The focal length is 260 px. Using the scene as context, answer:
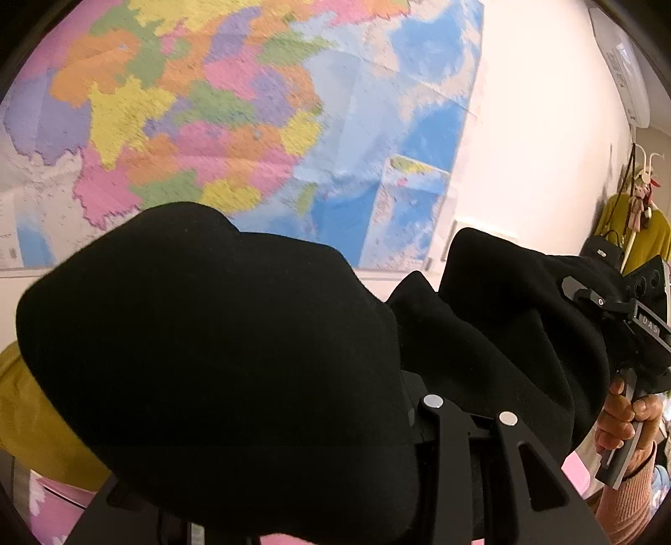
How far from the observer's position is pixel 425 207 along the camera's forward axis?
40.8 cm

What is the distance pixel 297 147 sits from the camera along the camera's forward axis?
0.297 metres

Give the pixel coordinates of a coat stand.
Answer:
[628, 249]

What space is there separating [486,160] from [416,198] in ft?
0.610

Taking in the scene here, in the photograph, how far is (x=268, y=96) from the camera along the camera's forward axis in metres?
0.246

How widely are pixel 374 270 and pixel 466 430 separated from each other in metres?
0.386

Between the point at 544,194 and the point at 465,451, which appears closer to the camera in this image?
the point at 465,451

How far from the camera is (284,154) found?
0.298 m

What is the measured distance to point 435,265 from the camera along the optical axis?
0.484 meters

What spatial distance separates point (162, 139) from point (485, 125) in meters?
0.523

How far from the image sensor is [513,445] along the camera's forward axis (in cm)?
5.7

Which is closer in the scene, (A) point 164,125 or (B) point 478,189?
(A) point 164,125

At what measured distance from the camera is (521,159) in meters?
0.410

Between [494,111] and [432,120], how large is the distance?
16.6 cm

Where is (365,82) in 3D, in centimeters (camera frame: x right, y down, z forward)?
(4.1, -28.2, 26.6)

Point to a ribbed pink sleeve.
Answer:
(629, 503)

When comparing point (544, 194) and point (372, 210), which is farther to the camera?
point (544, 194)

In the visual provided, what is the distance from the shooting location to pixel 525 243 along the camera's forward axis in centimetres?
55.8

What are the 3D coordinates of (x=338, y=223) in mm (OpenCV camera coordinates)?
(5, -99, 377)
